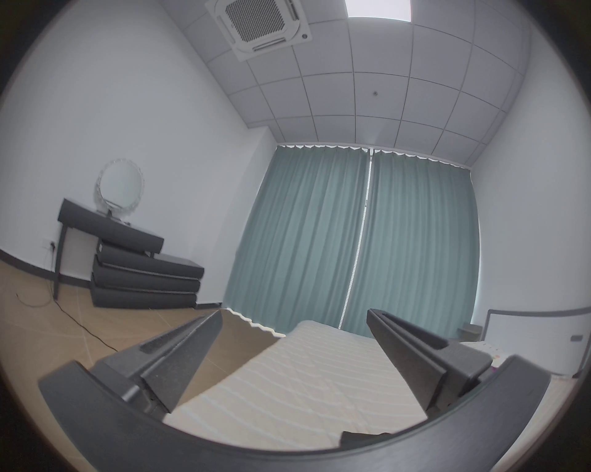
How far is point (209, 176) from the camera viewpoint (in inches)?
78.59

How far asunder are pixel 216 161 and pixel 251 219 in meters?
0.998

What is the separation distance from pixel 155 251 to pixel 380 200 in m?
2.607

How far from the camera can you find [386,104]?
139.5 cm

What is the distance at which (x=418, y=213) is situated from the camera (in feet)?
5.578

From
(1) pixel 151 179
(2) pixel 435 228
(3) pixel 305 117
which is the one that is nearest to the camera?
(1) pixel 151 179

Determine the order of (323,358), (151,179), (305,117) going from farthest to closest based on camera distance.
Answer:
(305,117) > (151,179) > (323,358)

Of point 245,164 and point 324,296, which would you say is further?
point 245,164

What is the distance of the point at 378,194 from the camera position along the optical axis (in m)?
1.917

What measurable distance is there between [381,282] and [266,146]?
8.500ft

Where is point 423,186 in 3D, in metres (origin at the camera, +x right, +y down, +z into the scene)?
(1.755, -0.675, 1.759)

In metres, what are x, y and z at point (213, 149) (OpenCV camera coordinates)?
(-1.144, -1.218, 1.936)

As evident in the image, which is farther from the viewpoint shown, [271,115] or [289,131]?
[289,131]

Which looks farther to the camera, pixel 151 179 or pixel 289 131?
pixel 289 131

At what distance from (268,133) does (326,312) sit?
2.798 meters

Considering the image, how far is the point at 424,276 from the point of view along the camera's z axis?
4.887 ft

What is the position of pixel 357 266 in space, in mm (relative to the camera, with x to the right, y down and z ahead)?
(725, 354, 1763)

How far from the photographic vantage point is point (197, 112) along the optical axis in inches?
59.35

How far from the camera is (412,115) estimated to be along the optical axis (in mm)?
1370

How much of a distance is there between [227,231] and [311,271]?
1.228 m

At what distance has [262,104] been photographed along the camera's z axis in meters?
1.876

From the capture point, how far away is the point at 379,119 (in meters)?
1.625

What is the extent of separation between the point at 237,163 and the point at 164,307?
2.118 m
